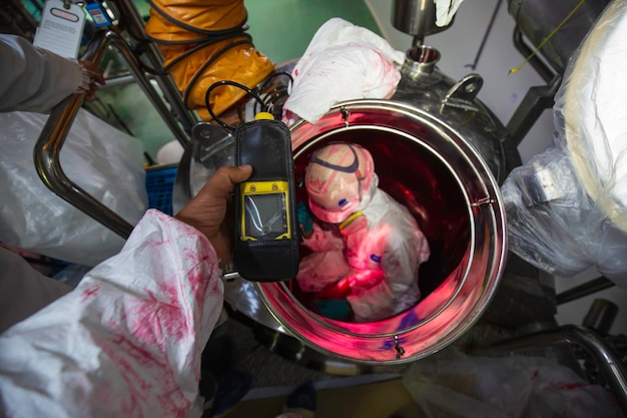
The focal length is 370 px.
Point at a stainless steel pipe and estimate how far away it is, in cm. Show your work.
Location: (65, 123)
Edges: (69, 201), (123, 41)
Apparent span = √((123 - 69)² + (201 - 41)²) = 169 px
True span ≈ 41.1 cm
Distance = focal length × true span / apparent span = 370 × 41.1 / 169 = 90.0 cm
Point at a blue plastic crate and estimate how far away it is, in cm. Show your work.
Location: (160, 187)
Edges: (161, 167), (161, 211)
Apparent span = 211 - 167 = 44 px
True span ≈ 19.0 cm
Distance = focal length × true span / apparent span = 370 × 19.0 / 44 = 159.8 cm
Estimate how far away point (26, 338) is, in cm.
54.3
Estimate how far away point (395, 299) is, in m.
1.213
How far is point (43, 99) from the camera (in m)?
0.906
